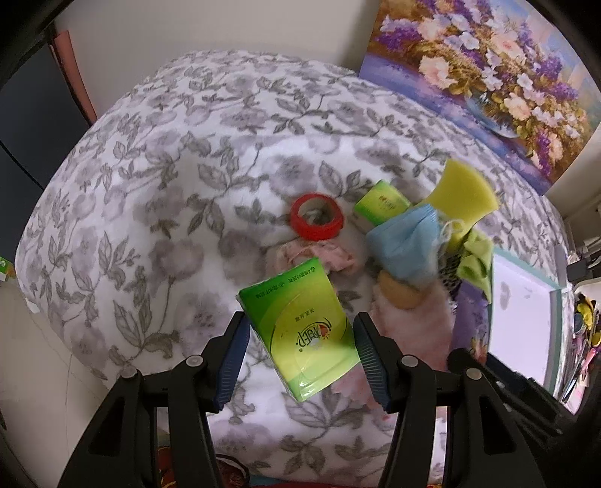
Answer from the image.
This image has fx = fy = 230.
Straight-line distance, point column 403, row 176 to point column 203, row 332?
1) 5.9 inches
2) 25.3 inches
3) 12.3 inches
3
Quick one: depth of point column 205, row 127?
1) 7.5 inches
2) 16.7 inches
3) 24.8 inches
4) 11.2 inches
4
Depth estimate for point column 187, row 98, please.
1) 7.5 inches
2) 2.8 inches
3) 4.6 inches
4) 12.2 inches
4
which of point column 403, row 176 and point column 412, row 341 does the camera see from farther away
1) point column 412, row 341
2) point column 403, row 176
2
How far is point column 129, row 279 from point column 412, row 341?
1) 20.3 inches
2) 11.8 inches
2
